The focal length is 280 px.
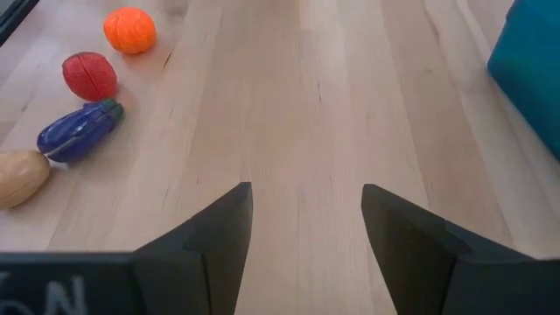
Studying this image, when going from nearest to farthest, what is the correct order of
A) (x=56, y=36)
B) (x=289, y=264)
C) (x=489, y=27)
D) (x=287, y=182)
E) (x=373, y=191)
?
(x=373, y=191) < (x=289, y=264) < (x=287, y=182) < (x=489, y=27) < (x=56, y=36)

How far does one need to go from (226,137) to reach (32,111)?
21.4 centimetres

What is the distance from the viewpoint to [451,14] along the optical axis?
0.311m

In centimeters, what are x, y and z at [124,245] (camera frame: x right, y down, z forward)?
(-11.4, 6.6, 20.9)

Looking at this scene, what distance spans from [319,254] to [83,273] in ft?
0.577

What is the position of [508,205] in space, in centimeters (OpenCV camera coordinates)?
(16.2, 3.5, 19.9)

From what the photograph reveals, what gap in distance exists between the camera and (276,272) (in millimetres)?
190

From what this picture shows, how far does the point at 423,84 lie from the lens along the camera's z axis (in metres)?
0.264

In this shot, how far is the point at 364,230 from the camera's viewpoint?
0.653 feet

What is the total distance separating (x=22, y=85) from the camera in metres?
0.315

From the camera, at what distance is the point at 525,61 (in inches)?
8.63

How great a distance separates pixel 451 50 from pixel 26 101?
44.5 cm

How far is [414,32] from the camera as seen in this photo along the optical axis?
0.988 ft

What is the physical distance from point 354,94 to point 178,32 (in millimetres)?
225

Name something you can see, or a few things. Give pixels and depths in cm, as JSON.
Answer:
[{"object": "tan potato", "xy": [21, 178], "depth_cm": 21.7}, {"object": "purple eggplant", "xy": [79, 131], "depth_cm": 23.6}, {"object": "table", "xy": [332, 104], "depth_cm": 26.1}, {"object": "red strawberry", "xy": [89, 74], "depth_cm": 26.3}]

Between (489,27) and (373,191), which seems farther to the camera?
(489,27)

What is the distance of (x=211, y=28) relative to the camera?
33.8 centimetres

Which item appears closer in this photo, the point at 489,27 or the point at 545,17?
the point at 545,17
